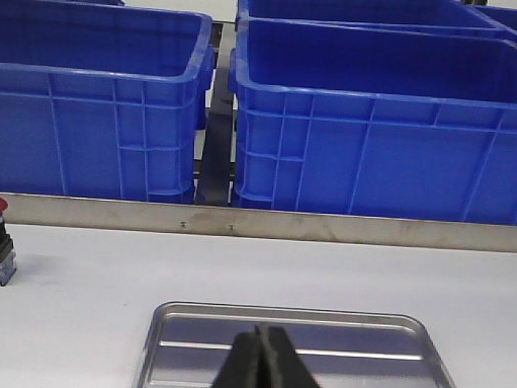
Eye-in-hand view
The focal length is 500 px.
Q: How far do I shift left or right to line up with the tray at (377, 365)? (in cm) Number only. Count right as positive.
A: +9.7
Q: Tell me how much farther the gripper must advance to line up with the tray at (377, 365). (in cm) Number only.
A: 24.5
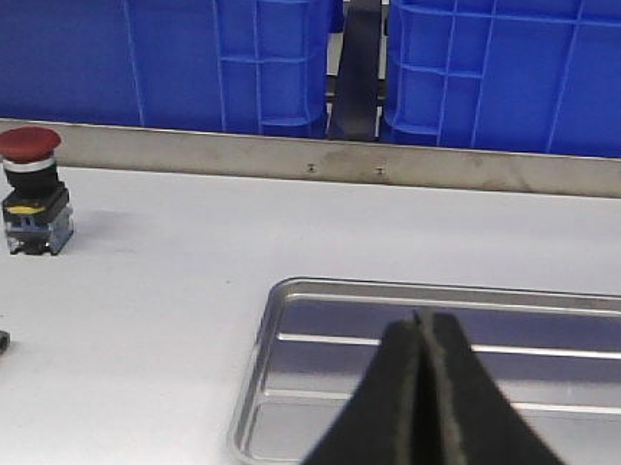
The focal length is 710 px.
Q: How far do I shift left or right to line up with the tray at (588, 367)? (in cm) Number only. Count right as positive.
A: +9.7
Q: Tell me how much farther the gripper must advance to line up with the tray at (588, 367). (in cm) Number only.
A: 24.5
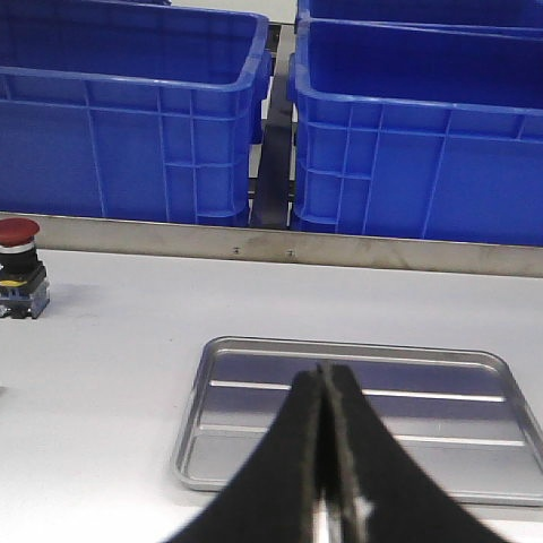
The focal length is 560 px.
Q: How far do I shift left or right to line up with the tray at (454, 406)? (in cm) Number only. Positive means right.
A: +9.7
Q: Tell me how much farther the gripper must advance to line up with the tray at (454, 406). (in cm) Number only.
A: 24.5
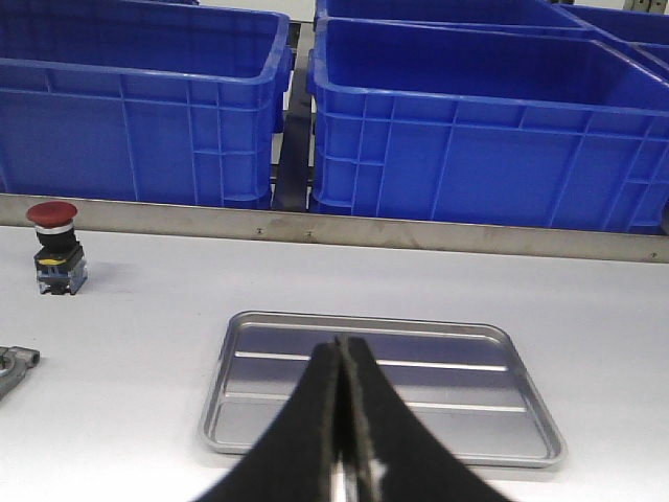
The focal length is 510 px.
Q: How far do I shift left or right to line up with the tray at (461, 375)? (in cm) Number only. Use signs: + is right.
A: +9.7
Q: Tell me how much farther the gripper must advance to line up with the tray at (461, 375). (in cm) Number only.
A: 24.5
